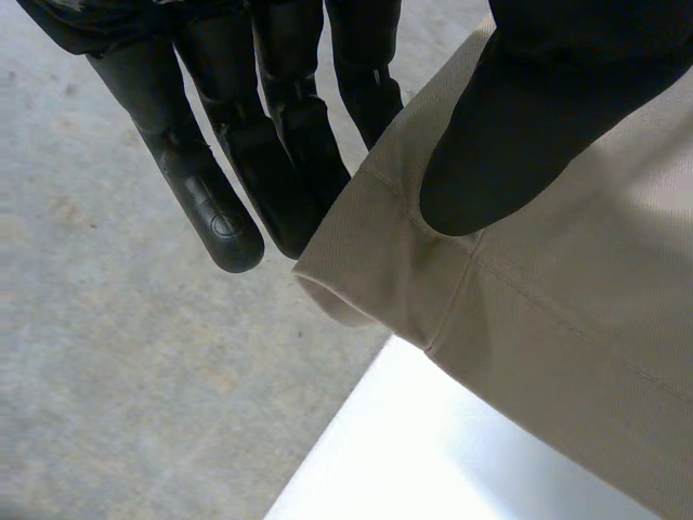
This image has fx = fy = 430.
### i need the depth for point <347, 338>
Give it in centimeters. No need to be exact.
56

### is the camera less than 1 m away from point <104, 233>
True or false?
True.

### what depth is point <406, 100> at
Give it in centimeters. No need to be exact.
57

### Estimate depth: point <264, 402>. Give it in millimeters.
537

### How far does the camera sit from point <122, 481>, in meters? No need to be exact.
0.51

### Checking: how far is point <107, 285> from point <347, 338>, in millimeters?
298

